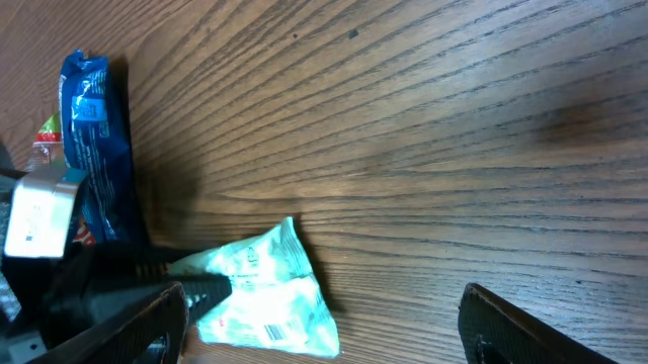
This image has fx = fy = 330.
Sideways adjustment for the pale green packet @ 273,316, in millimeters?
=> 31 left
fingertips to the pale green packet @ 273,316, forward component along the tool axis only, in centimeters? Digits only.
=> 8.2
